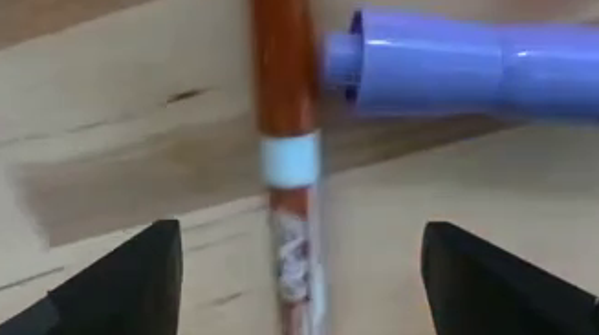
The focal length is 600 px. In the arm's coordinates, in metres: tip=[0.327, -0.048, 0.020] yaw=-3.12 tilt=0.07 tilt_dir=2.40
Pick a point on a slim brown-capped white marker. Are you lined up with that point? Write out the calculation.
Slim brown-capped white marker: at (284, 237)
Going straight down, the gripper lands at: (305, 221)
Error right in the picture ≈ -0.004 m
Error up in the picture ≈ -0.004 m
Picture right, in the arm's axes = (cos(yaw), sin(yaw)) = (cos(-3.12), sin(-3.12)) = (-1.000, -0.022)
Picture up, in the arm's axes = (-sin(yaw), cos(yaw)) = (0.022, -1.000)
Move = error right · picture right + error up · picture up = -0.004 · (-1.000, -0.022) + (-0.004) · (0.022, -1.000) = (0.004, 0.004) m
Target = tip + move = (0.327, -0.048) + (0.004, 0.004) = (0.331, -0.044) m
Distance to move = √(0.004² + 0.004²) = 0.006 m
Lined up (within 0.02 m)? 0.006 < 0.02, so yes
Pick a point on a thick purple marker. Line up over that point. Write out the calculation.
Thick purple marker: at (585, 77)
Going straight down, the gripper lands at: (305, 221)
Error right in the picture ≈ 0.046 m
Error up in the picture ≈ 0.032 m
Picture right, in the arm's axes = (cos(yaw), sin(yaw)) = (cos(-3.12), sin(-3.12)) = (-1.000, -0.022)
Picture up, in the arm's axes = (-sin(yaw), cos(yaw)) = (0.022, -1.000)
Move = error right · picture right + error up · picture up = 0.046 · (-1.000, -0.022) + 0.032 · (0.022, -1.000) = (-0.045, -0.033) m
Target = tip + move = (0.327, -0.048) + (-0.045, -0.033) = (0.282, -0.081) m
Distance to move = √((-0.045)² + (-0.033)²) = 0.056 m
Lined up before the move (within 0.02 m)? 0.056 ≥ 0.02, so no
